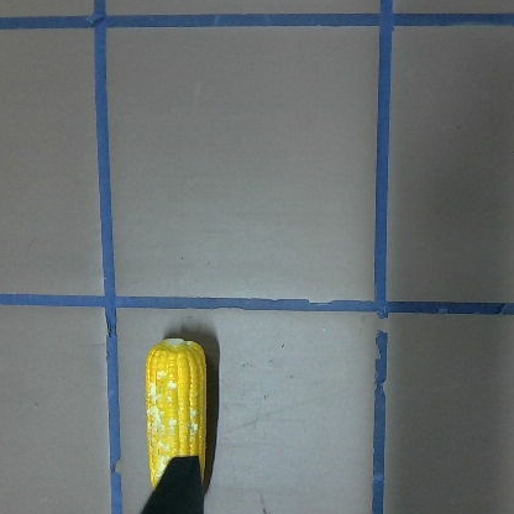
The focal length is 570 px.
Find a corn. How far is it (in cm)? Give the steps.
Pixel: (177, 361)
Endpoints: (147, 412), (204, 412)
Apparent size = 204 - 147 = 57 px
Physical size ≈ 4.6 cm
Distance = focal length · physical size / apparent size = 570 · 4.6 / 57 = 46.0 cm
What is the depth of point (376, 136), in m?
0.480
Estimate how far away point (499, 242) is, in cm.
48.5
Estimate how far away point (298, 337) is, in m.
0.503
